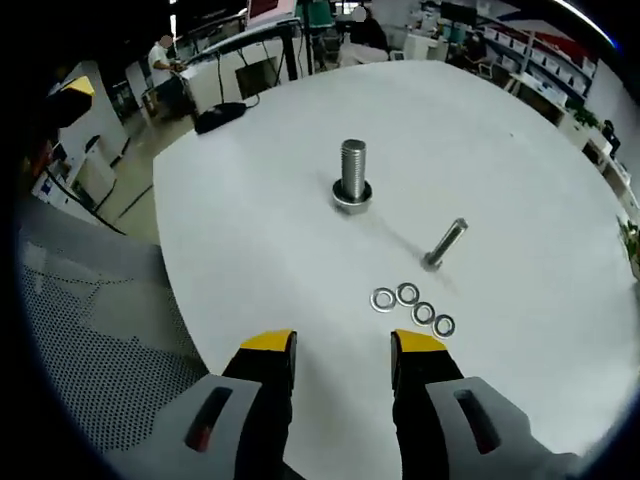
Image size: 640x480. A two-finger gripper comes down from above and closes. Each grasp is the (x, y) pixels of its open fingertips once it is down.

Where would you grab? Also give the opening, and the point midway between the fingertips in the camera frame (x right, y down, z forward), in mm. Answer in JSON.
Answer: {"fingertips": [[319, 183], [386, 169]], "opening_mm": 59, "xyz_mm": [17, -53, 169]}

